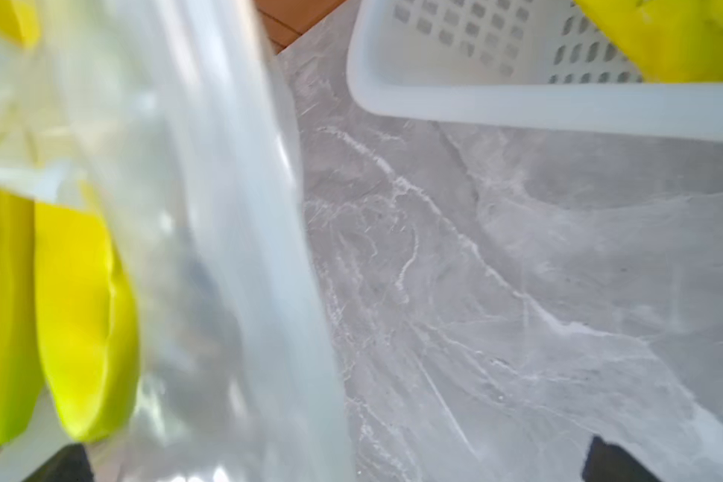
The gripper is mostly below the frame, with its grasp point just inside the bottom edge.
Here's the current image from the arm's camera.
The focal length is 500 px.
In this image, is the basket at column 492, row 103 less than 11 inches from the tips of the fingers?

yep

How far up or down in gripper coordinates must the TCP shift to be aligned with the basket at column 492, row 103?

up 1.3 inches

